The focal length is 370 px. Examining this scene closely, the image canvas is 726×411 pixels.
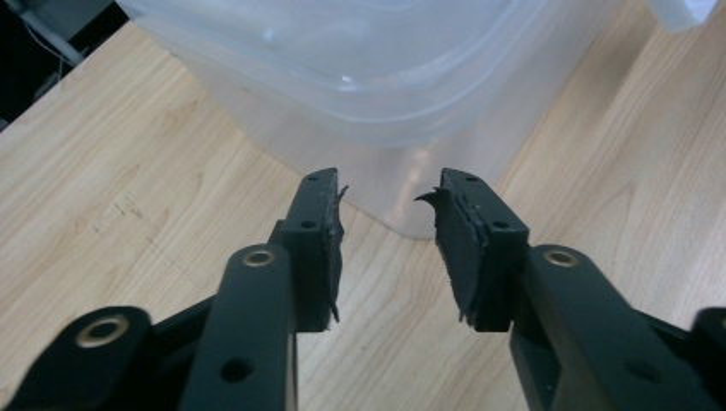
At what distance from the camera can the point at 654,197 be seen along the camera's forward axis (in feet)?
0.575

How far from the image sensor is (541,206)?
187 mm

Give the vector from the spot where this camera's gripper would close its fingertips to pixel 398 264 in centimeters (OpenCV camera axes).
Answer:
(0.8, 2.8, 8.0)

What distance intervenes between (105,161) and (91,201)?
36mm

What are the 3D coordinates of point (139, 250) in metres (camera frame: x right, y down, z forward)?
(-0.145, 0.029, 0.240)

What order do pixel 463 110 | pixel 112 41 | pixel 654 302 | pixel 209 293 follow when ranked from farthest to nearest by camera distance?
1. pixel 112 41
2. pixel 209 293
3. pixel 654 302
4. pixel 463 110

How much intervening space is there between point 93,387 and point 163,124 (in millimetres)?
292

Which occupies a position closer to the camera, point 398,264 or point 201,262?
point 398,264

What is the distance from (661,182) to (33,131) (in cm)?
47.8

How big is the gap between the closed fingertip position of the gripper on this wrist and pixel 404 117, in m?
0.033

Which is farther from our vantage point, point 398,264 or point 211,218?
point 211,218

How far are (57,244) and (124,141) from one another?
0.090 metres

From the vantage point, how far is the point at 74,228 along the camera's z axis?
26.5 cm

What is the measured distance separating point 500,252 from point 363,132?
6.7cm

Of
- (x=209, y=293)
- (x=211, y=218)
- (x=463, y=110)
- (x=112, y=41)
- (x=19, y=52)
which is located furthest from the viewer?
(x=19, y=52)

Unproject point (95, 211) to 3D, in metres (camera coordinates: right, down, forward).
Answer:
(-0.195, 0.004, 0.268)

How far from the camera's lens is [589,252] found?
171mm

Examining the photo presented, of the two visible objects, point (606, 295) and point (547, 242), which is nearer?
point (606, 295)

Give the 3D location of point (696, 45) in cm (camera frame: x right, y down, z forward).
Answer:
(18.8, -9.1, 20.9)

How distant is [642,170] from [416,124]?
13.5 centimetres

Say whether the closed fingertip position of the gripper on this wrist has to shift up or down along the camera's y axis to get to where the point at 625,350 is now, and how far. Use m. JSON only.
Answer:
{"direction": "down", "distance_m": 0.019}

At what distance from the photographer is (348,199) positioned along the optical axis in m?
0.212

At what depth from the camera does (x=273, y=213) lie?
227 millimetres

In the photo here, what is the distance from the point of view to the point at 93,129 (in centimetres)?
31.7

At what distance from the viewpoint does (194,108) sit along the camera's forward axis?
29.5 centimetres

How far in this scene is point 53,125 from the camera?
0.334m

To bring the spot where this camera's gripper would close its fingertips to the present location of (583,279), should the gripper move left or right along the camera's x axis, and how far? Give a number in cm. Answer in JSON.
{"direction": "right", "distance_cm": 3.0}
